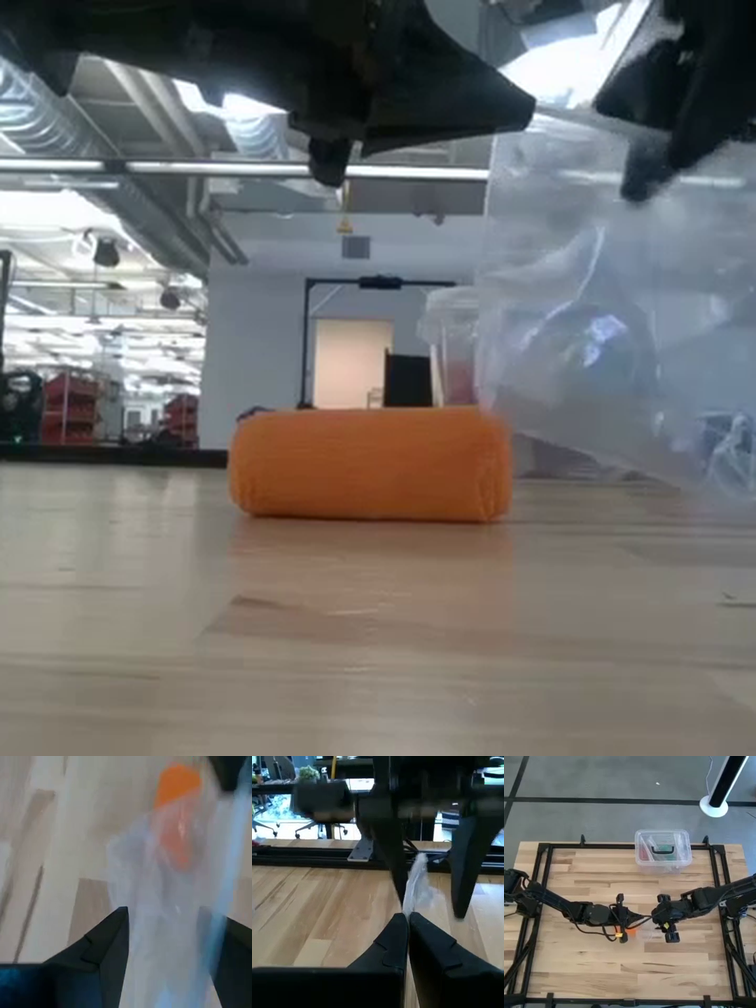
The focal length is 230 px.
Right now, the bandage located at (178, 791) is 0.21 metres from the gripper tips.
